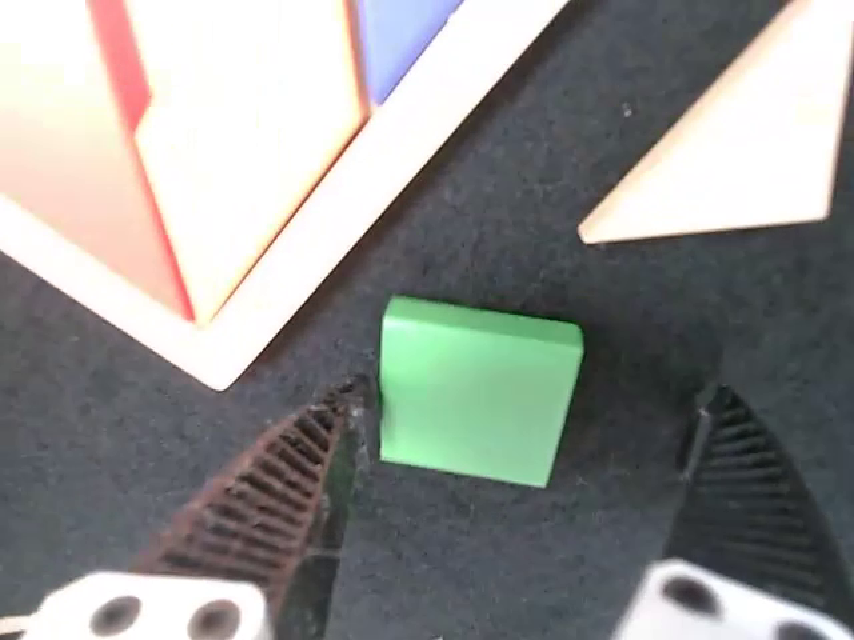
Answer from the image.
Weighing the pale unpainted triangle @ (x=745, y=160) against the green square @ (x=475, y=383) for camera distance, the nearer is the pale unpainted triangle.
